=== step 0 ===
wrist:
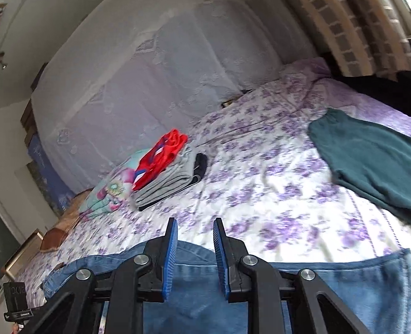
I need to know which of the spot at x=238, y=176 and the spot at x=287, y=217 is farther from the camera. Between the spot at x=238, y=176 and the spot at x=287, y=217, the more distant from the lens is the spot at x=238, y=176.
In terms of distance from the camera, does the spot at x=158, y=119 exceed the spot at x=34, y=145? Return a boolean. false
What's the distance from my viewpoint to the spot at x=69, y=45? Measured from the camera, the spot at x=69, y=45 is 0.873 m away.
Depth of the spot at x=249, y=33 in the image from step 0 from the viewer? The spot at x=249, y=33 in the image from step 0 has a depth from the camera of 0.702 m.
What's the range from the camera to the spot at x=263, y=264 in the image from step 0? The depth of the spot at x=263, y=264 in the image from step 0 is 0.073 m.
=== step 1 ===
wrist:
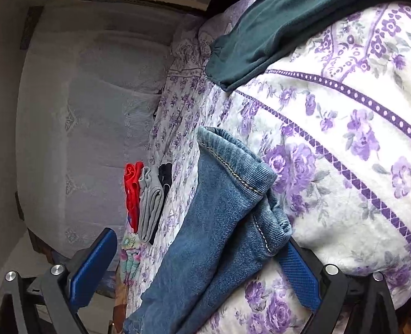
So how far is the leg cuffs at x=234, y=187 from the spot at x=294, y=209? Straight-line distance, the leg cuffs at x=234, y=187 to the spot at x=294, y=209: 0.036 m.
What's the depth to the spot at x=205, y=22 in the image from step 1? The camera sees the spot at x=205, y=22 in the image from step 1 at a depth of 0.581 m.
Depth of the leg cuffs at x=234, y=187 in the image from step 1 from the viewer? The estimated depth of the leg cuffs at x=234, y=187 in the image from step 1 from the camera is 0.108 m.
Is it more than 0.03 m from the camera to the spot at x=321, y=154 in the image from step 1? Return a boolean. true
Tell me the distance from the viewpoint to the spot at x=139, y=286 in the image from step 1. The camera is separated from the spot at x=139, y=286 in the image from step 1 by 0.603 m.
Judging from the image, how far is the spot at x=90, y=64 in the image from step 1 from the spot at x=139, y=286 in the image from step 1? The segment joining the spot at x=90, y=64 in the image from step 1 and the spot at x=139, y=286 in the image from step 1 has a length of 1.061 m.
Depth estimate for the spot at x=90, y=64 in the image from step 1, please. Along the camera's viewing axis, the spot at x=90, y=64 in the image from step 1 is 0.745 m out.
